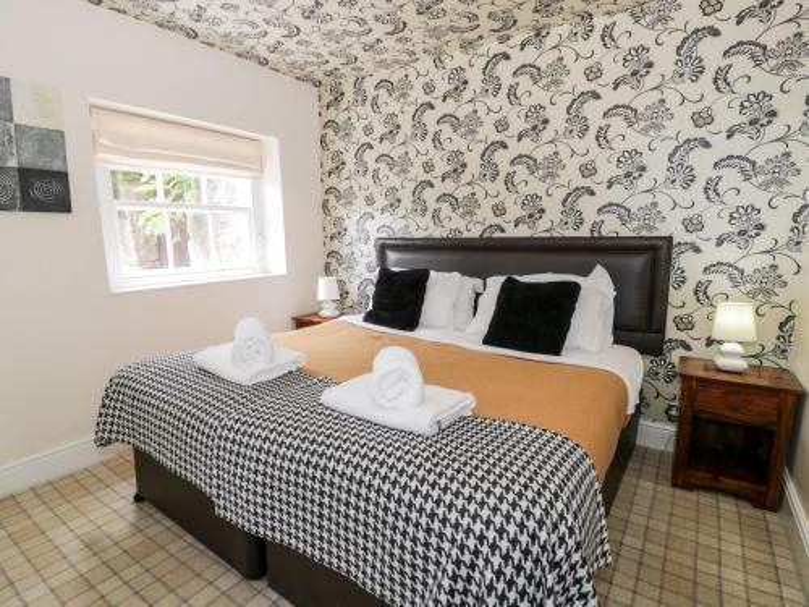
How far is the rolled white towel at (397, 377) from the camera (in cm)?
149.9
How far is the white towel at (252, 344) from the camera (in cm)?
194.3
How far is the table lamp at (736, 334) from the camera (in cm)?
209.4
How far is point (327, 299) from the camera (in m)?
3.66
